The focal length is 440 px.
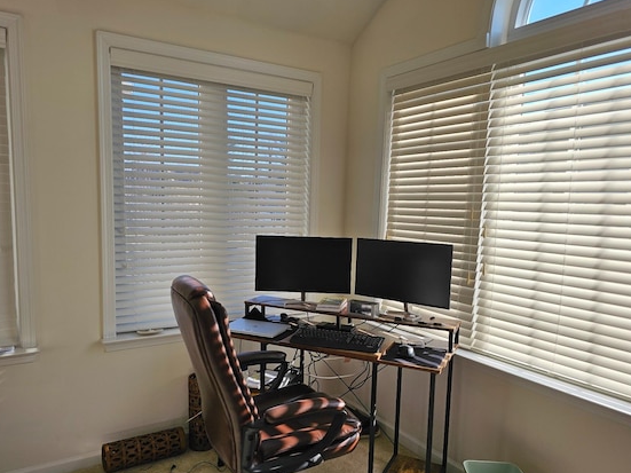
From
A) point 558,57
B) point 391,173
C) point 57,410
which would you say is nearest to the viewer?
point 558,57

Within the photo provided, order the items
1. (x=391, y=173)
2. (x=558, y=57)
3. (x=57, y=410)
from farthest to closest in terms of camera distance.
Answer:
(x=391, y=173) → (x=57, y=410) → (x=558, y=57)

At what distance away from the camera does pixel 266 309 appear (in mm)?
2914

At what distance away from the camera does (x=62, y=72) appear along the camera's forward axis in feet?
7.42

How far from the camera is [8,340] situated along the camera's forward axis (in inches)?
88.7

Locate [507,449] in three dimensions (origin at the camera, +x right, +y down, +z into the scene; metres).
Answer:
(0.96, 1.06, 2.13)

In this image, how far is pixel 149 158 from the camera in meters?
2.57

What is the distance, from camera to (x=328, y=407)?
1739 millimetres

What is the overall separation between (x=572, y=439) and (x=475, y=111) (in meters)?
1.64

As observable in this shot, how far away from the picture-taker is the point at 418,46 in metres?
2.62

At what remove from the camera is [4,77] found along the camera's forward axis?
2.18m

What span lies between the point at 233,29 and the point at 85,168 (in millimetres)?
1222

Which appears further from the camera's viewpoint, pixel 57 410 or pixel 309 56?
pixel 309 56

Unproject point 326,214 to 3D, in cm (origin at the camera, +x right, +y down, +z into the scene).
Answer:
(8, -16, 319)

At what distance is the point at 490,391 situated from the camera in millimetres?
2209

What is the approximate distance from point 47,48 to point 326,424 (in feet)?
7.40

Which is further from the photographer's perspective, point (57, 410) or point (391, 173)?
point (391, 173)

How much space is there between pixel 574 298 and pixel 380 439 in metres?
1.55

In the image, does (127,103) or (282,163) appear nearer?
(127,103)

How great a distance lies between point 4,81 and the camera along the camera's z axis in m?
2.18

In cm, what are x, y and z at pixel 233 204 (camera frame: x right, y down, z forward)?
(-54, -21, 286)

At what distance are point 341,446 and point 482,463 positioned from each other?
2.73 feet

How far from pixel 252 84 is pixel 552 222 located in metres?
1.94
